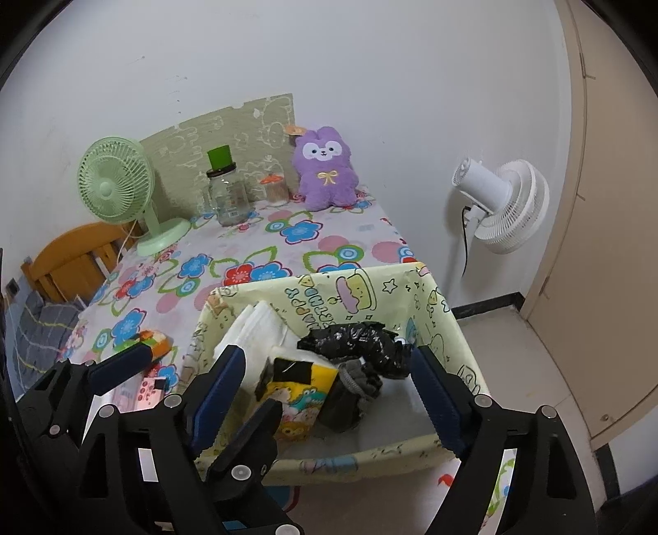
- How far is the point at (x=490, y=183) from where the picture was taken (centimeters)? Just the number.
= 50.6
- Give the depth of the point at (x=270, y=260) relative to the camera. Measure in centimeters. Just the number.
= 41.9
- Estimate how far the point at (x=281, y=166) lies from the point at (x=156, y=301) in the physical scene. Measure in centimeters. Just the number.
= 45.7
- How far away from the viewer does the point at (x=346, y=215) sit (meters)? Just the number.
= 0.519
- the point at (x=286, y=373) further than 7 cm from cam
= Yes.
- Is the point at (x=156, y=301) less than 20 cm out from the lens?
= No.
